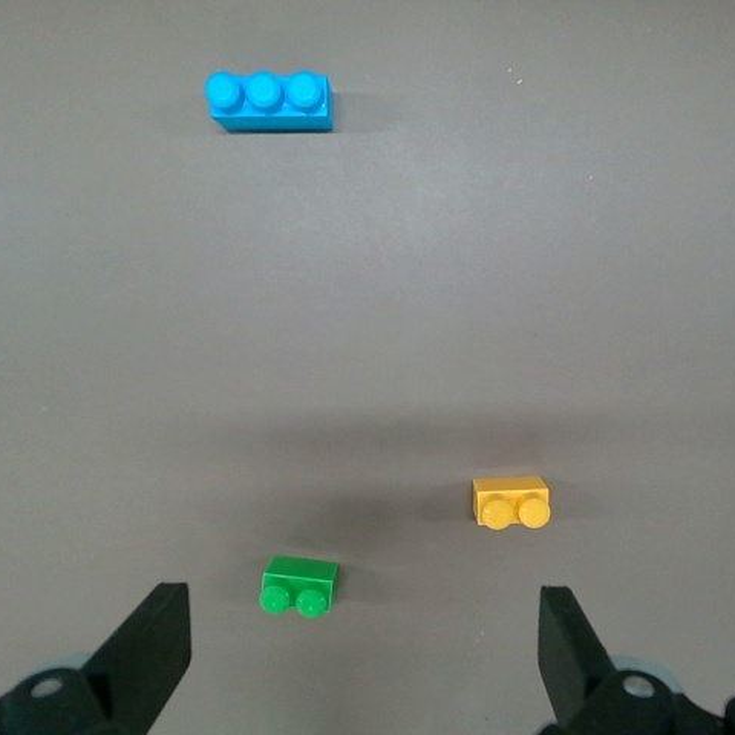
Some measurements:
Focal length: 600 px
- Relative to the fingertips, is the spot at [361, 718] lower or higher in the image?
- Lower.
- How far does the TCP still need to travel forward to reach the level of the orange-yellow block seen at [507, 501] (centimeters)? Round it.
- 34 cm.
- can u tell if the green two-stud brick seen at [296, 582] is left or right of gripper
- Left.
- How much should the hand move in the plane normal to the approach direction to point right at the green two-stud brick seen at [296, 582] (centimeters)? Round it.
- Left by 9 cm, then down by 15 cm.
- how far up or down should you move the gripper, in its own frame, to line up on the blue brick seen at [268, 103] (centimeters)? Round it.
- Up by 25 cm.
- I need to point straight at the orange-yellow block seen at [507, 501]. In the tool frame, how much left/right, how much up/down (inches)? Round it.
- Right by 4 in, then down by 3 in.
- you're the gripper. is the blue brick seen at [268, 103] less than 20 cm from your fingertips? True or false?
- False.
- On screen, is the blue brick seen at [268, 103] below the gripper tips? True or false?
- False.
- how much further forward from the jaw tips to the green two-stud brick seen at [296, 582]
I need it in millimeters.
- 349 mm.
